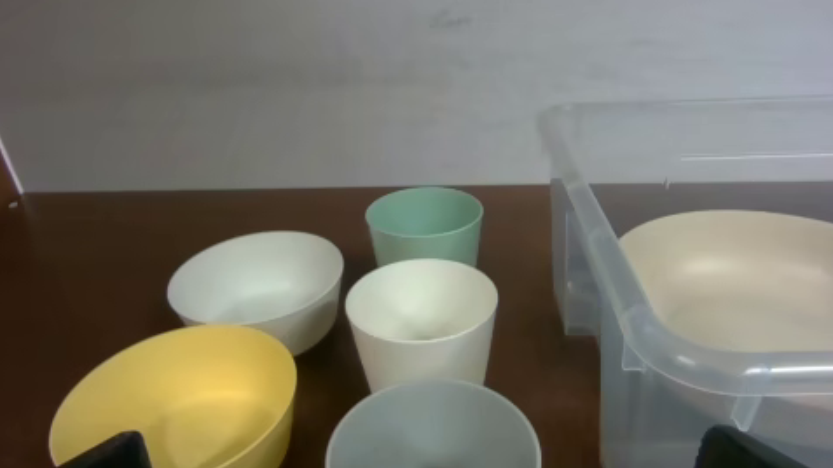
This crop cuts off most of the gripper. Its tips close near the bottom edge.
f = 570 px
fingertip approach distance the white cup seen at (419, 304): 22 centimetres
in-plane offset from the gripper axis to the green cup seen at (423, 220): Left by 1 centimetre; down by 8 centimetres
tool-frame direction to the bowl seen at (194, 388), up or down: Down
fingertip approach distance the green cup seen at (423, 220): 31 centimetres
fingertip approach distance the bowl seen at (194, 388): 20 centimetres
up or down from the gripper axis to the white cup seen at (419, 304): Down
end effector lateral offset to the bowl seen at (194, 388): Left by 14 centimetres
